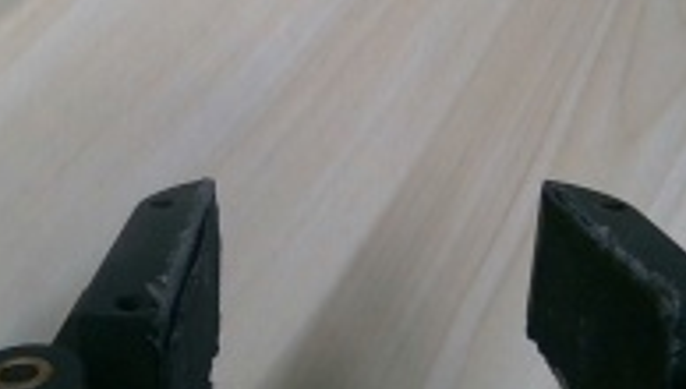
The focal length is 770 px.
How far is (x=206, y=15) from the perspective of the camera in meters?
0.171

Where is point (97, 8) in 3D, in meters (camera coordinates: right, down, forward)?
(-0.054, -0.041, 0.167)

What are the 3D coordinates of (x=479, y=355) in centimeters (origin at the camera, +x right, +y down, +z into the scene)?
(2.6, 3.1, 14.8)

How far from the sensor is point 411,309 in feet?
0.490

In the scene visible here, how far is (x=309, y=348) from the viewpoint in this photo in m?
0.143

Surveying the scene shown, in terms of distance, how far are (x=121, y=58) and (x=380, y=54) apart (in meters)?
0.057

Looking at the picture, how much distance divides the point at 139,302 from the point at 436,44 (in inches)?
4.86

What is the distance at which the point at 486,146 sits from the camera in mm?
168

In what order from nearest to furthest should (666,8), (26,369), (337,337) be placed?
1. (26,369)
2. (337,337)
3. (666,8)

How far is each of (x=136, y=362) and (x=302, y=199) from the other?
0.298 feet

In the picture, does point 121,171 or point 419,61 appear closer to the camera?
point 121,171

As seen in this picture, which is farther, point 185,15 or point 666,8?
point 666,8

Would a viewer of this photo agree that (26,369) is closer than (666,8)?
Yes

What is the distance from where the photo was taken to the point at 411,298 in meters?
0.150

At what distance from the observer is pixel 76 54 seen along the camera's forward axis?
16.2cm

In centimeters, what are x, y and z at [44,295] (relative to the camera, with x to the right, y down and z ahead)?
(-5.5, 1.9, 13.9)

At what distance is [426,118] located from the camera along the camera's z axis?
0.552 feet

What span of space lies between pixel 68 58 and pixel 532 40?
0.344 feet

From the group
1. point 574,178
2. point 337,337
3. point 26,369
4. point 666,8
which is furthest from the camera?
point 666,8

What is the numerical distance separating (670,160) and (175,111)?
109mm

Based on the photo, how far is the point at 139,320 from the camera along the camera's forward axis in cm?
6.6

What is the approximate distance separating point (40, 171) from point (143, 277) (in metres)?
0.087

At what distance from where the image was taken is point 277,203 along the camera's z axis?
155 millimetres
